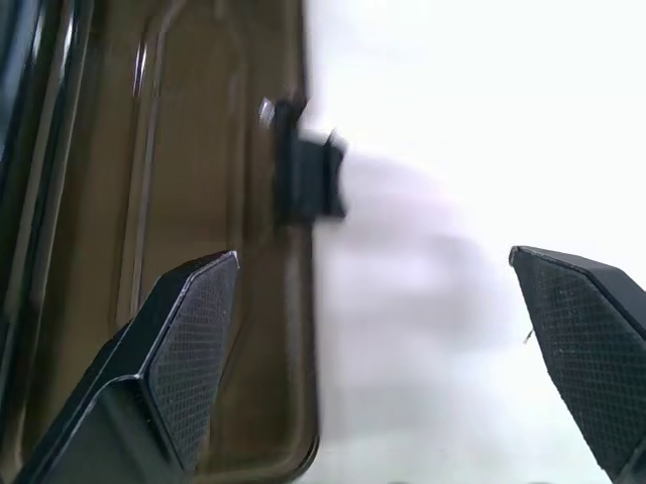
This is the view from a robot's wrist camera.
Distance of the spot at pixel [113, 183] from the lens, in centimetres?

about 12.9 centimetres

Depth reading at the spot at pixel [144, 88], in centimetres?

about 14.5 centimetres

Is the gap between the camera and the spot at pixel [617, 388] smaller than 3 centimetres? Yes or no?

no

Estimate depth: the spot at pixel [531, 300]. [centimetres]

about 9.5 centimetres

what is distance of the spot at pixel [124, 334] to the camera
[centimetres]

about 6.4 centimetres

